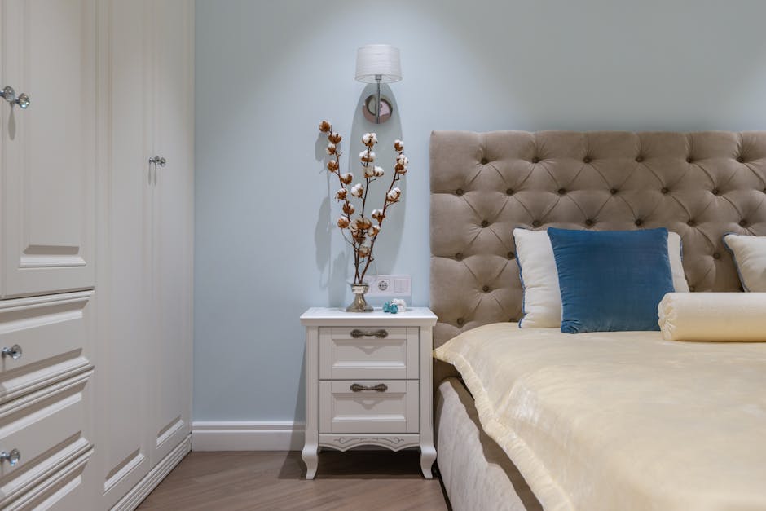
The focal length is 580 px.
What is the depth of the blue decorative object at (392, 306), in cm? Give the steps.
Endpoints: (382, 309), (406, 303)
Real span ≈ 9.5 cm
Span in the image = sqrt((406 - 382)^2 + (309 - 303)^2) = 25 px
Depth = focal length * real span / span in the image = 580 * 9.5 / 25 = 220.4 cm
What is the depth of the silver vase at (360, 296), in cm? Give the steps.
Endpoints: (359, 283), (359, 312)
Real span ≈ 11.3 cm
Span in the image = 312 - 283 = 29 px
Depth = focal length * real span / span in the image = 580 * 11.3 / 29 = 226.0 cm
